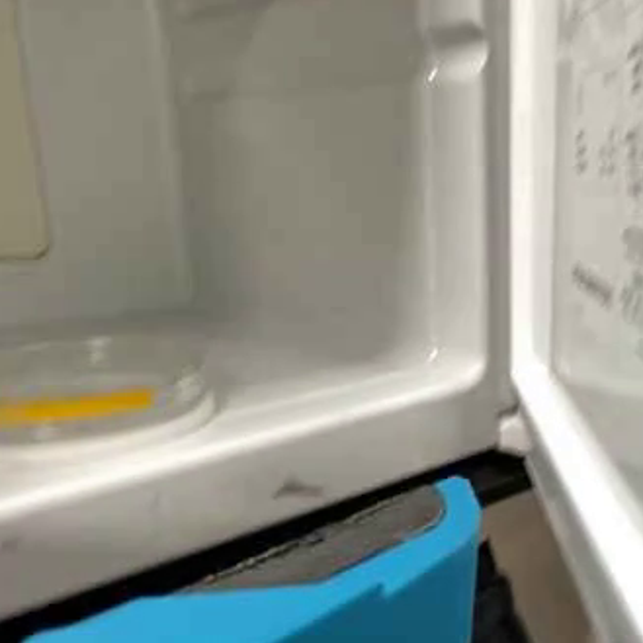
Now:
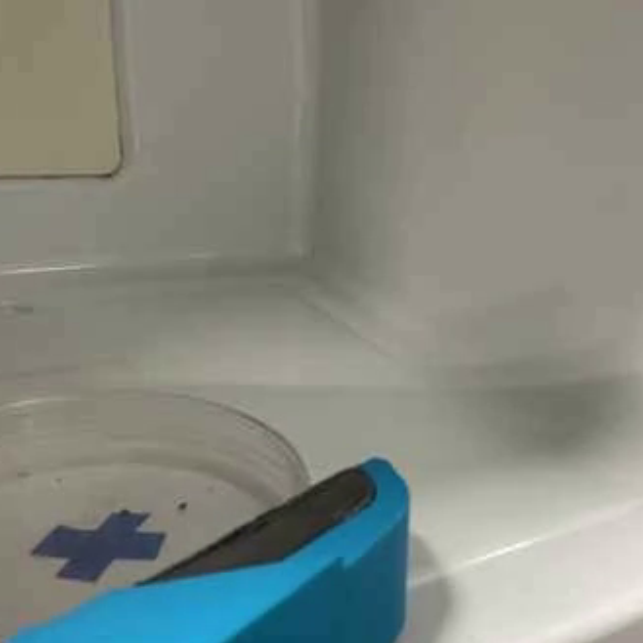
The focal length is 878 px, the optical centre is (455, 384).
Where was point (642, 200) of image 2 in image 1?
[385, 200]
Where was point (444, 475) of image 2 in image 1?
[296, 376]
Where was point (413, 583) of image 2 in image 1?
[276, 406]
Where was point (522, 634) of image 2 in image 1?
[336, 412]
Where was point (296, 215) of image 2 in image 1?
[179, 273]
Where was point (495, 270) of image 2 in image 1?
[315, 268]
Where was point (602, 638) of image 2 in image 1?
[384, 415]
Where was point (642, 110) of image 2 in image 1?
[375, 150]
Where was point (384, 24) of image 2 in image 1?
[221, 132]
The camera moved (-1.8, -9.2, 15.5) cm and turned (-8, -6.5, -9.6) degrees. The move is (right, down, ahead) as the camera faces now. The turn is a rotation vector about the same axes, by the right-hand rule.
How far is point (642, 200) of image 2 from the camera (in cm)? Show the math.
Same point in image 1: (385, 200)
Lens distortion: small
With the camera's turn undone = (385, 200) rotated by (8, 6.5, 9.6) degrees = (527, 67)
Parallax in y = 67 − 200 = -133 px
Pixels from centre = 67 − 384 = -317 px
Depth = (focal length × move down − pixels from centre × move ahead) ÷ parallax = (878 × (-9.2) − (-317) × 15.5) ÷ (-133) = (-8077.6 − (-4913.5)) ÷ (-133) = -3164.1 ÷ (-133) = 23.8 cm
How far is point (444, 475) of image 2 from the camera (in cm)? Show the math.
Same point in image 1: (296, 376)
Lens distortion: small
With the camera's turn undone = (296, 376) rotated by (8, 6.5, 9.6) degrees = (409, 236)
Parallax in y = 236 − 475 = -239 px
Pixels from centre = 236 − 384 = -148 px
Depth = (focal length × move down − pixels from centre × move ahead) ÷ parallax = (878 × (-9.2) − (-148) × 15.5) ÷ (-239) = (-8077.6 − (-2294)) ÷ (-239) = -5783.6 ÷ (-239) = 24.2 cm
